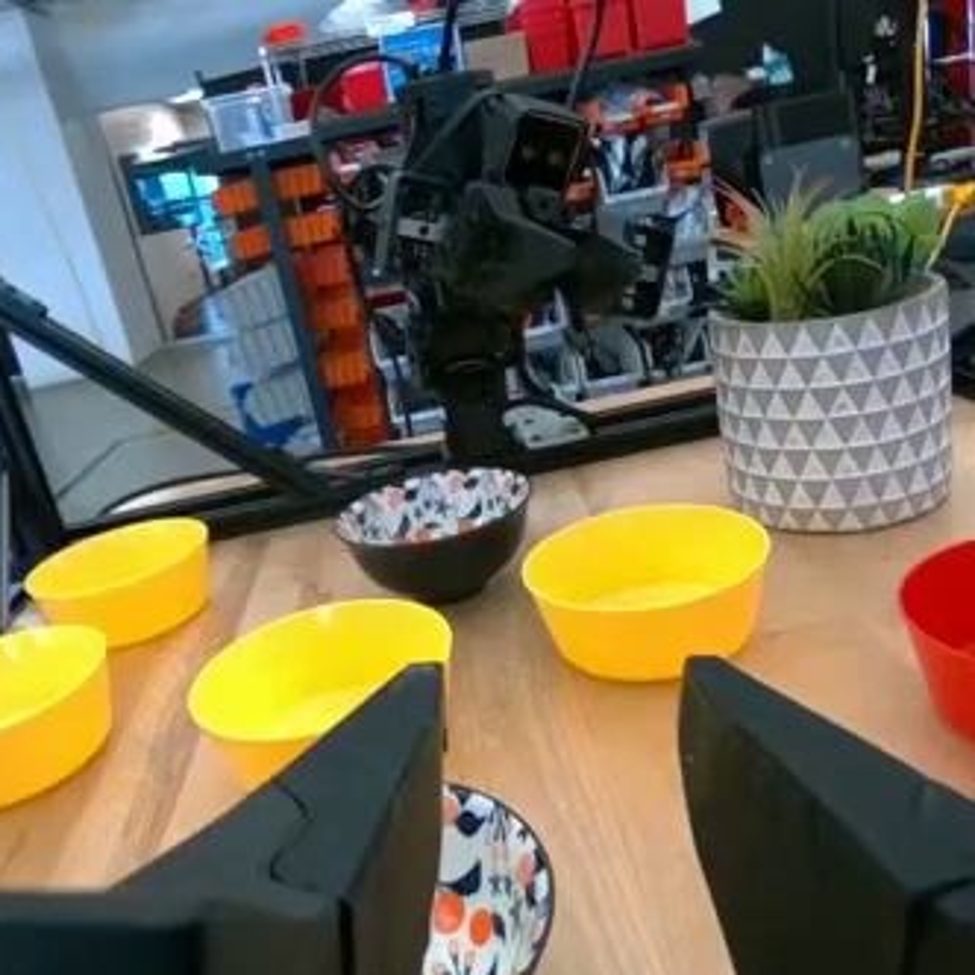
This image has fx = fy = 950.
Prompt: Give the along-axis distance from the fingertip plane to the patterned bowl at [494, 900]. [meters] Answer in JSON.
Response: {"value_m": 0.136}

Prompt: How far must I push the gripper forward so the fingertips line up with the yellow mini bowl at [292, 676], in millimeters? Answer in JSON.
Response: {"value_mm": 311}

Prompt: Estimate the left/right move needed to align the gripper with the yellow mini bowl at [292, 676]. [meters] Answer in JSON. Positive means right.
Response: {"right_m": -0.094}

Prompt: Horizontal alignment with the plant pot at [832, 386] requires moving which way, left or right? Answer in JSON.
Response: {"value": "right"}

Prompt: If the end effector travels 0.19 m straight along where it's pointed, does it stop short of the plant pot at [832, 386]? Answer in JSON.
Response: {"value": true}

